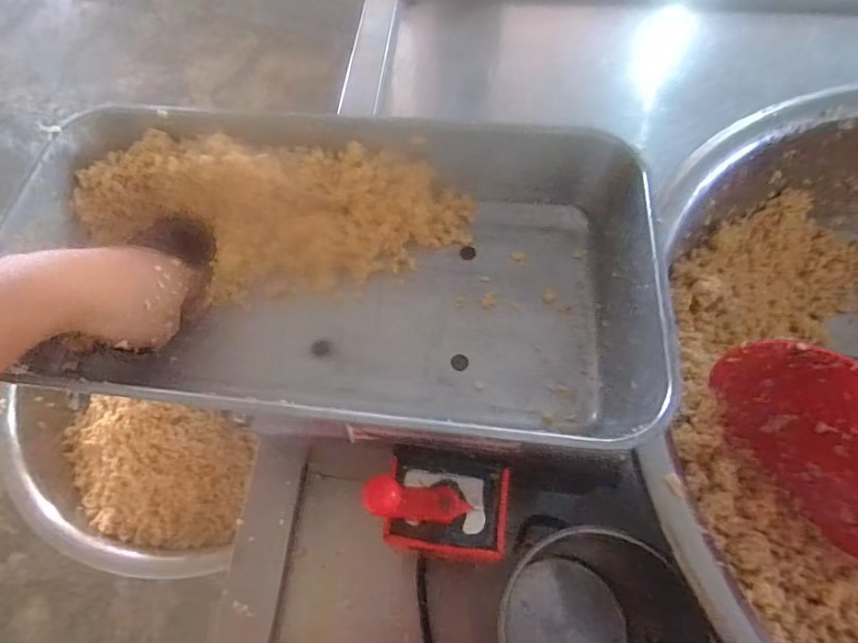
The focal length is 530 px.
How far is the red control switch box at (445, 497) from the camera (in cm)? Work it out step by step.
Endpoints: (361, 497), (510, 497)
Physical size ≈ 9.3 cm
Size in pixels = 510 - 361 = 149 px
Distance from the camera = focal length × physical size / size in pixels = 530 × 9.3 / 149 = 33.1 cm
